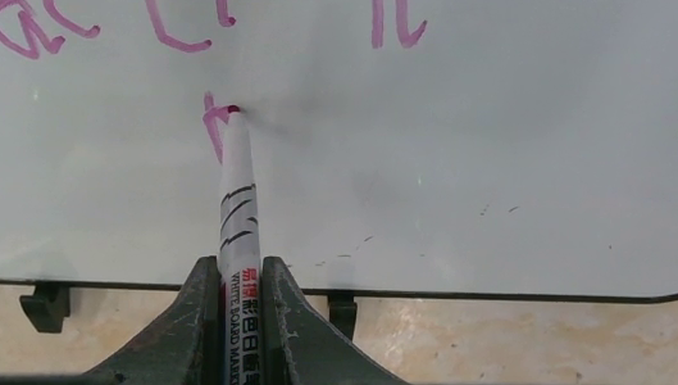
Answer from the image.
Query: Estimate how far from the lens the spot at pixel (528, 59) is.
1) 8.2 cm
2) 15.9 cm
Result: 2
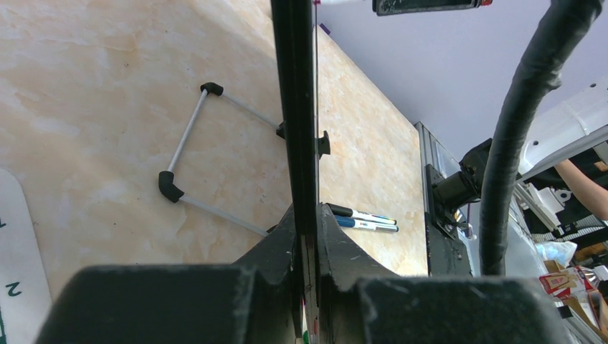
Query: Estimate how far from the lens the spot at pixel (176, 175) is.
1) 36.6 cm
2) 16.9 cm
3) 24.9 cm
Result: 3
